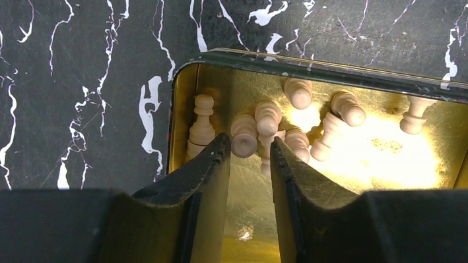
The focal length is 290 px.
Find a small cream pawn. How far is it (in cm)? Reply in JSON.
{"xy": [345, 107], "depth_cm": 15.0}
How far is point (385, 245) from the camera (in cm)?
3.0
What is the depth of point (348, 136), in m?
0.174
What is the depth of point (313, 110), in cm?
16.8
